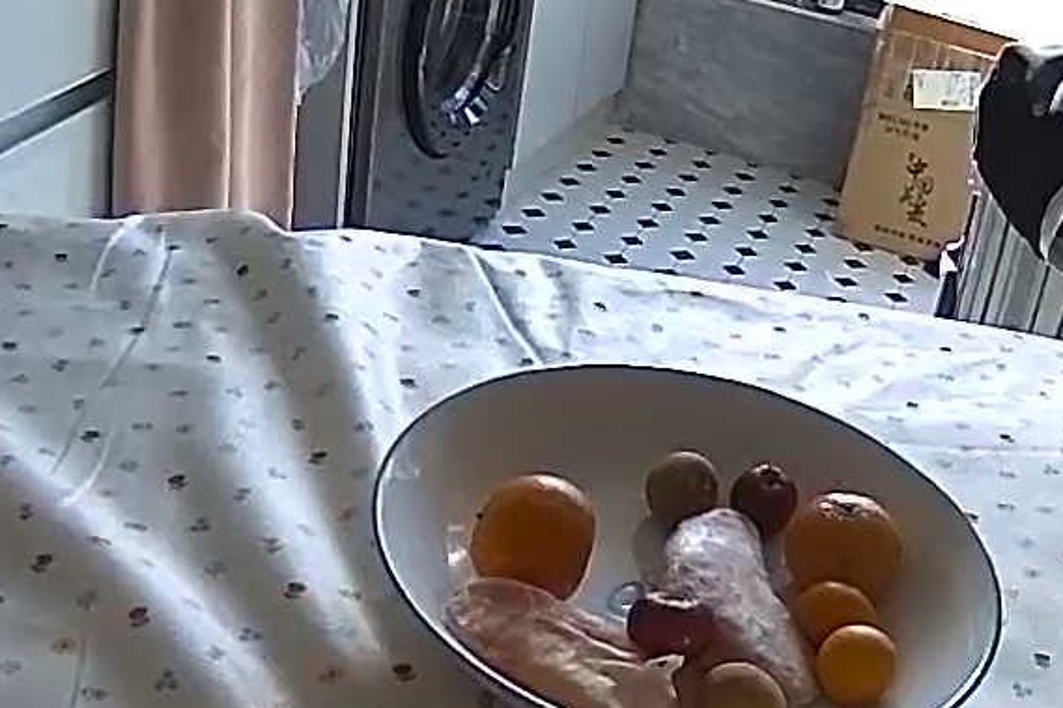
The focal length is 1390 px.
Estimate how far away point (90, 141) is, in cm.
131.8
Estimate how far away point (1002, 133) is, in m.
1.314
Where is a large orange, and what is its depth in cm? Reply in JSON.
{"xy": [839, 537], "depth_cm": 46.1}
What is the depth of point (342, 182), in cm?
188.8
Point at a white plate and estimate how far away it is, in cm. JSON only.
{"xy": [591, 426], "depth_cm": 51.3}
